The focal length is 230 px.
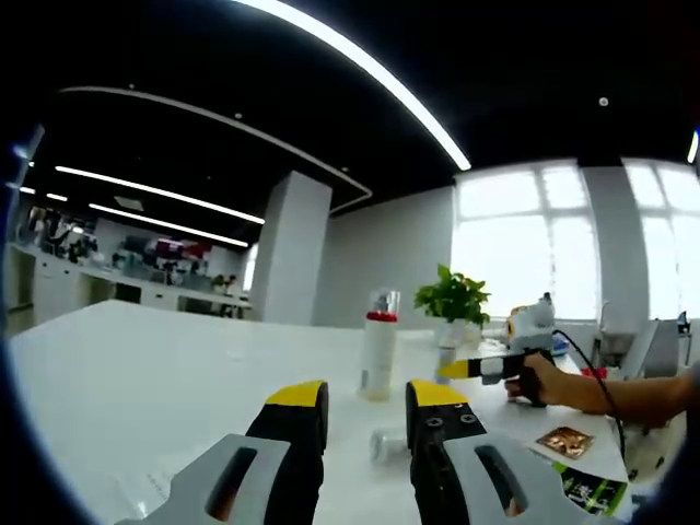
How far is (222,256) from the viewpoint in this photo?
4024mm

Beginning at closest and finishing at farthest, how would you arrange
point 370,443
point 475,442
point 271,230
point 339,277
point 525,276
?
point 475,442, point 370,443, point 525,276, point 271,230, point 339,277

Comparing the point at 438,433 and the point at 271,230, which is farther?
the point at 271,230

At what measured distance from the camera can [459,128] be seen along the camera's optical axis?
6.282 ft

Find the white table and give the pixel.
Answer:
(141, 382)

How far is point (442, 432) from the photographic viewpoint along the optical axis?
0.065 metres

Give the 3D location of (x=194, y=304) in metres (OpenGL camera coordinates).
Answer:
(-1.918, -0.336, -2.155)

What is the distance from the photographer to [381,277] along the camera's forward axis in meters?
2.997

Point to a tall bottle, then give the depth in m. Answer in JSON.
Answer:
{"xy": [377, 345], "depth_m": 0.316}

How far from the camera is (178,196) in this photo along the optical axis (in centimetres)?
290.6

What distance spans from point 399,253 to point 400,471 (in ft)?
9.246

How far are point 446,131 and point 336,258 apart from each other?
249.9 centimetres

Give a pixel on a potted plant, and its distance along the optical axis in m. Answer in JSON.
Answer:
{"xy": [453, 300], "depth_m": 0.962}

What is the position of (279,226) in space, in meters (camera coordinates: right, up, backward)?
(-1.015, 0.605, -2.730)

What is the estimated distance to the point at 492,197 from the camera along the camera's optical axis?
2187 mm

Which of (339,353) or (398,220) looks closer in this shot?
(339,353)

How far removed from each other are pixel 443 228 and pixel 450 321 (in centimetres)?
188.5

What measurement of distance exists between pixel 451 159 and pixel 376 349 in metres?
2.408

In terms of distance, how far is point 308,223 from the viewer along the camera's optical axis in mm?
3038

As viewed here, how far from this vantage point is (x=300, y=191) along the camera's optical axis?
294.3cm
